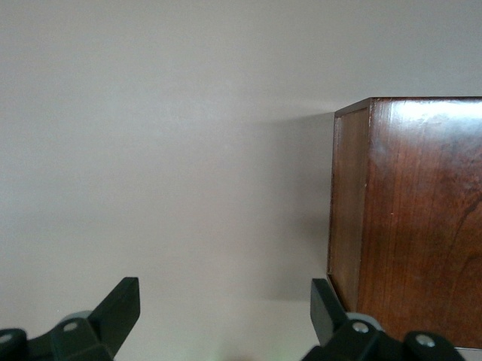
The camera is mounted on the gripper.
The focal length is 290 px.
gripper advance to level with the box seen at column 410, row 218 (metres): 0.22
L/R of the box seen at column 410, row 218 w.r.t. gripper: right
